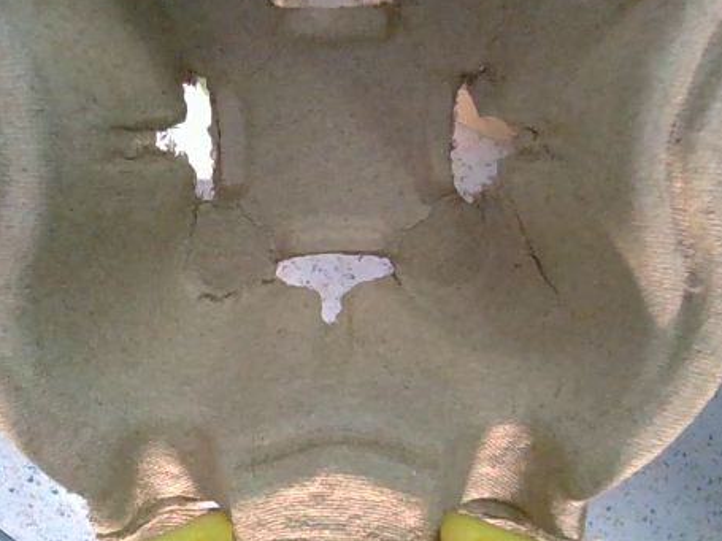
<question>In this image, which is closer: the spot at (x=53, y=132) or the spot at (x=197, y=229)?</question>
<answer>The spot at (x=53, y=132), by the look of it.</answer>
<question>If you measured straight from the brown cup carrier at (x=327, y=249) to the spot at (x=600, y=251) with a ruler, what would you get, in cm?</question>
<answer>Estimated: 4.6 cm.</answer>
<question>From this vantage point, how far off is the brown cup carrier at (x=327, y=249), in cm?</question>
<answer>About 11.1 cm from the camera.</answer>
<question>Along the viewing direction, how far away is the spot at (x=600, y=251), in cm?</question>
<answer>That's 8.3 cm.</answer>
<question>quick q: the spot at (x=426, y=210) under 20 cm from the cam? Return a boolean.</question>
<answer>True</answer>
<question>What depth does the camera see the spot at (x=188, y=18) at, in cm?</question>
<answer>Estimated at 10.0 cm.</answer>
